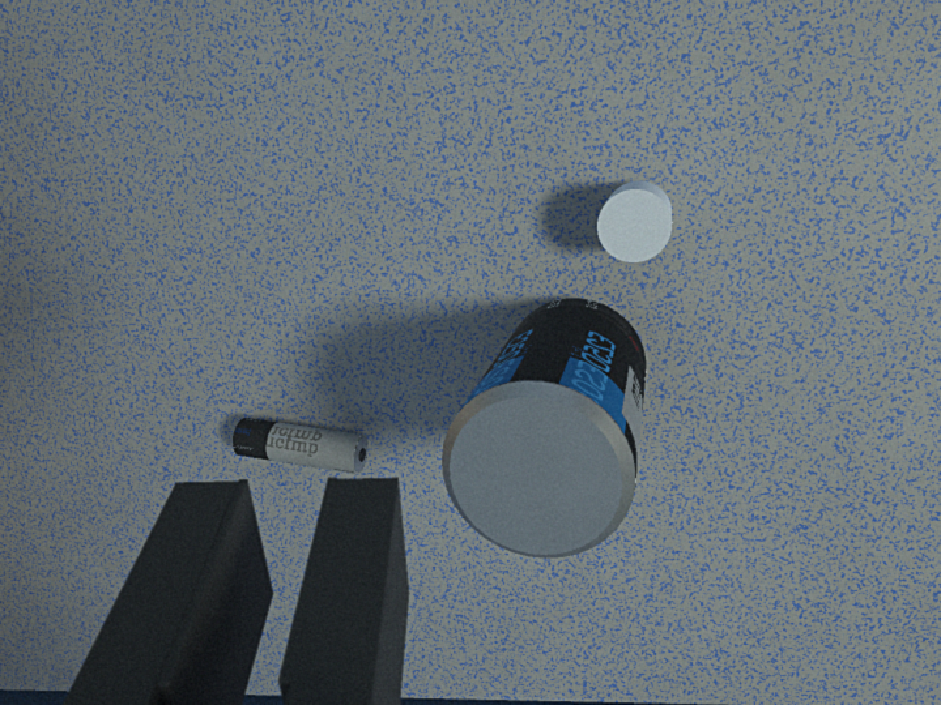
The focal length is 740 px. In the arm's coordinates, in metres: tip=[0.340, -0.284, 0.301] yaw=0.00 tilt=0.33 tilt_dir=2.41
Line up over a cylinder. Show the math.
Cylinder: pixel (635, 222)
Going straight down, the gripper lands at: (566, 226)
Gap right in the picture ≈ 0.032 m
Gap up in the picture ≈ 0.007 m
Picture right, in the arm's axes = (cos(yaw), sin(yaw)) = (cos(0.00), sin(0.00)) = (1.000, 0.000)
Picture up, in the arm's axes = (-sin(yaw), cos(yaw)) = (0.000, 1.000)
Move = gap right · picture right + gap up · picture up = 0.032 · (1.000, 0.000) + 0.007 · (0.000, 1.000) = (0.032, 0.007) m
Goal = tip + move = (0.340, -0.284) + (0.032, 0.007) = (0.372, -0.277) m
Length of the move = √(0.032² + 0.007²) = 0.033 m
Already lined up (within 0.02 m)? 0.033 ≥ 0.02, so no
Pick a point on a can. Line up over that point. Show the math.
Can: pixel (552, 432)
Going straight down, the gripper lands at: (566, 226)
Gap right in the picture ≈ 0.012 m
Gap up in the picture ≈ -0.048 m
Picture right, in the arm's axes = (cos(yaw), sin(yaw)) = (cos(0.00), sin(0.00)) = (1.000, 0.000)
Picture up, in the arm's axes = (-sin(yaw), cos(yaw)) = (0.000, 1.000)
Move = gap right · picture right + gap up · picture up = 0.012 · (1.000, 0.000) + (-0.048) · (0.000, 1.000) = (0.012, -0.048) m
Goal = tip + move = (0.340, -0.284) + (0.012, -0.048) = (0.352, -0.332) m
Length of the move = √(0.012² + (-0.048)²) = 0.049 m
Already lined up (within 0.02 m)? 0.049 ≥ 0.02, so no
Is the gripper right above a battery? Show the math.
Battery: pixel (301, 445)
Going straight down, the gripper lands at: (566, 226)
Gap right in the picture ≈ -0.135 m
Gap up in the picture ≈ -0.113 m
Picture right, in the arm's axes = (cos(yaw), sin(yaw)) = (cos(0.00), sin(0.00)) = (1.000, 0.000)
Picture up, in the arm's axes = (-sin(yaw), cos(yaw)) = (0.000, 1.000)
Move = gap right · picture right + gap up · picture up = -0.135 · (1.000, 0.000) + (-0.113) · (0.000, 1.000) = (-0.135, -0.113) m
Goal = tip + move = (0.340, -0.284) + (-0.135, -0.113) = (0.205, -0.397) m
Length of the move = √((-0.135)² + (-0.113)²) = 0.176 m
Lined up (within 0.02 m)? 0.176 ≥ 0.02, so no
